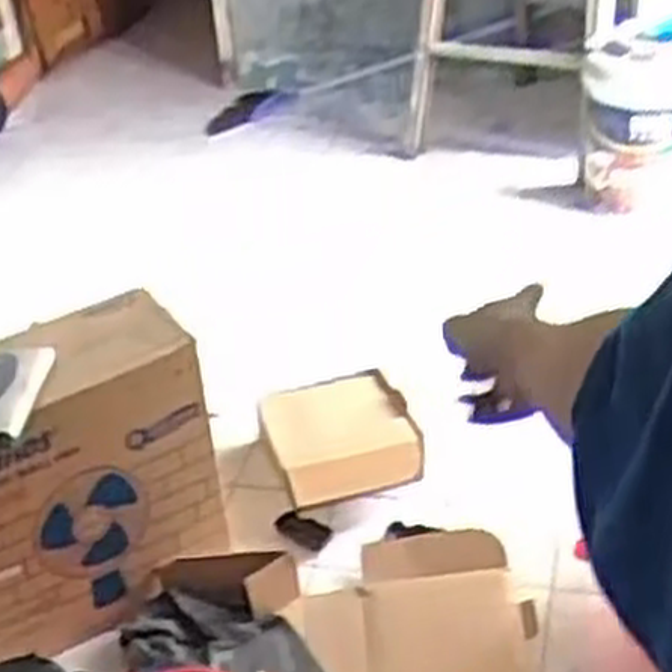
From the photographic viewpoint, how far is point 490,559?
6.558 ft

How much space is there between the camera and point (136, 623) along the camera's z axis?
1897mm

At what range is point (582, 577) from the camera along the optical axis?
195.8 centimetres

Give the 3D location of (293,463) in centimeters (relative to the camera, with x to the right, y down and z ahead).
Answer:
(-7.8, 23.5, 218.7)

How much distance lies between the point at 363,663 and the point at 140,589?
15.35 inches

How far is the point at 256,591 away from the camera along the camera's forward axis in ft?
6.492

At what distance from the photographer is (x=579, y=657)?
1.833m

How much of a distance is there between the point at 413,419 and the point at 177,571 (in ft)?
1.758

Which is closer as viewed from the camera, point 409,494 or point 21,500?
point 21,500

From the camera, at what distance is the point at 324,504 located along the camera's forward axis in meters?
2.141

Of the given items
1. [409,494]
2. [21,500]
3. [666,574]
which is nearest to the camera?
[666,574]

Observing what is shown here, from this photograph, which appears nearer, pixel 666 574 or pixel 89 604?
pixel 666 574

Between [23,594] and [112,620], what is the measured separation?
16.9cm

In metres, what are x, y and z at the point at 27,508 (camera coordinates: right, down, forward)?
(-0.460, 0.257, 1.748)

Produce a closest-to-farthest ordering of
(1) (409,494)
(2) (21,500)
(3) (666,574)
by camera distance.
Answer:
(3) (666,574) → (2) (21,500) → (1) (409,494)

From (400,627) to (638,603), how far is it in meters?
1.555

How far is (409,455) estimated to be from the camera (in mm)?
2192

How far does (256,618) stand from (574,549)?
539mm

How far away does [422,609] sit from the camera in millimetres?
1923

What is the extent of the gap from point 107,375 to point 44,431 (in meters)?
0.131

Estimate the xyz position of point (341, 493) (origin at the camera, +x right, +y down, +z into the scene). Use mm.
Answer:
(10, 286, 2155)

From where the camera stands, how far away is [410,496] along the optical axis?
213.7 centimetres
